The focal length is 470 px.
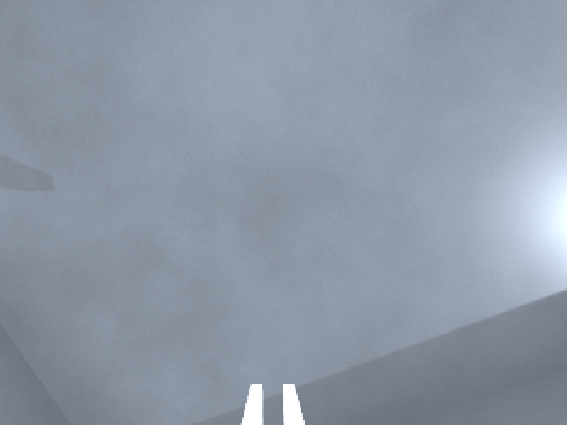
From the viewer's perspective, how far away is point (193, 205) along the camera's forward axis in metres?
0.17

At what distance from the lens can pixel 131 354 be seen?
0.18m

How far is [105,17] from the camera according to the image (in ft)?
0.49

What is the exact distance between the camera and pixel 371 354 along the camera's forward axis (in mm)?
184

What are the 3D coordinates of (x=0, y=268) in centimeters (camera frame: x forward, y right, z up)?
(16.9, -10.5, -2.1)

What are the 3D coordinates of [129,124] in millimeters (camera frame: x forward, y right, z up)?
(158, -52, 29)

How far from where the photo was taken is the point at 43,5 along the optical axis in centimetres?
14.8

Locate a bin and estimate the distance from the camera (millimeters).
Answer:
[273, 229], 169 millimeters

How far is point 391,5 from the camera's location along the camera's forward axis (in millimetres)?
152

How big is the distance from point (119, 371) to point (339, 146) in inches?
4.83

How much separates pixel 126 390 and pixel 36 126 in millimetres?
106

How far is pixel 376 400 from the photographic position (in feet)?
0.62

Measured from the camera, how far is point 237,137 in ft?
0.53
